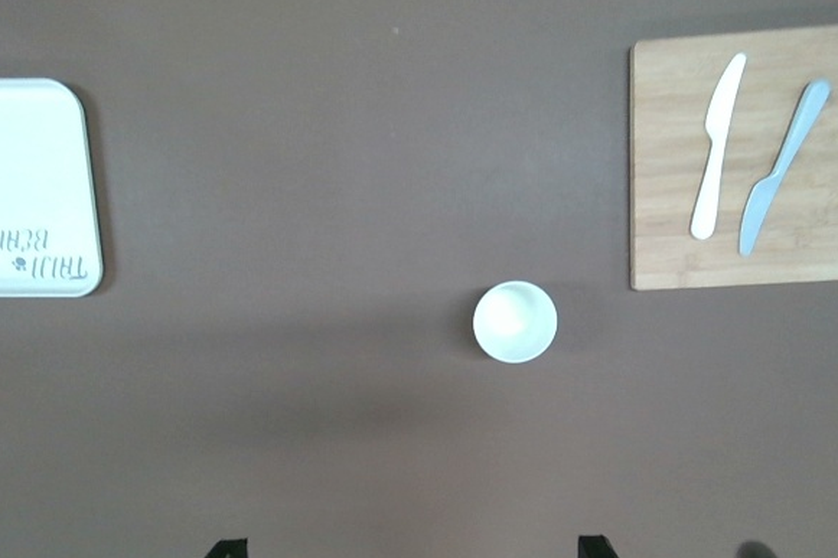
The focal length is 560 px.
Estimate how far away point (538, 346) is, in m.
0.527
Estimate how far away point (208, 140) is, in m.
0.576
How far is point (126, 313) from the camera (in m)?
0.613
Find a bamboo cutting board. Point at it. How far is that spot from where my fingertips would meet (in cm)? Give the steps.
Where the fingertips would meet: pixel (413, 545), depth ≈ 16.4 cm
Bamboo cutting board: pixel (827, 231), depth ≈ 55.0 cm
Forward = object depth − fingertip depth = 55.0 − 16.4 = 38.6 cm
Right of the fingertips ≈ 38.6 cm
Down from the fingertips ≈ -17.0 cm
Distance = √(forward² + right² + down²) = √(38.6² + 38.6² + (-17.0)²) = 57.2 cm
